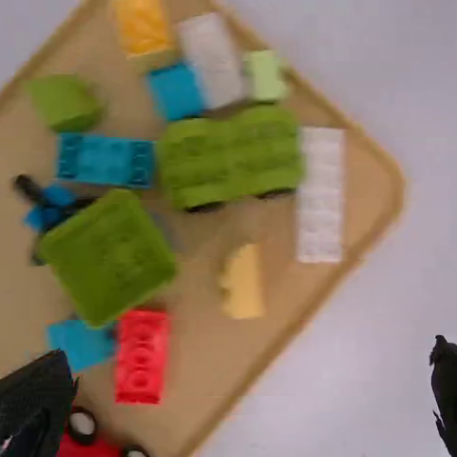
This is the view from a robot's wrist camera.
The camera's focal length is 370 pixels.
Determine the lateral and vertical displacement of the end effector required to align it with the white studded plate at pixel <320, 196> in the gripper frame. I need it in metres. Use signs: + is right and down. (+0.049, +0.022)
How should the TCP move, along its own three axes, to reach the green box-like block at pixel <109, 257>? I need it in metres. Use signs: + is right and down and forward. (-0.092, +0.048, +0.138)
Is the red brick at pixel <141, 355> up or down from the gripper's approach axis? down
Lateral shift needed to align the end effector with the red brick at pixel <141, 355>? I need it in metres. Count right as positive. -0.076
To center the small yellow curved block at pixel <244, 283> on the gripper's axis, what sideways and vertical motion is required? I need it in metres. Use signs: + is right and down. (-0.005, +0.063)
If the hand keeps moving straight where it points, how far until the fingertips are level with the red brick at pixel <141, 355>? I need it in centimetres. 12.2
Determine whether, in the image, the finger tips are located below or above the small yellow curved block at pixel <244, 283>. below
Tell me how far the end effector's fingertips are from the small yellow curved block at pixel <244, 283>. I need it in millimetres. 146
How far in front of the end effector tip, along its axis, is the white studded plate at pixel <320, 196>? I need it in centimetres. 18.0
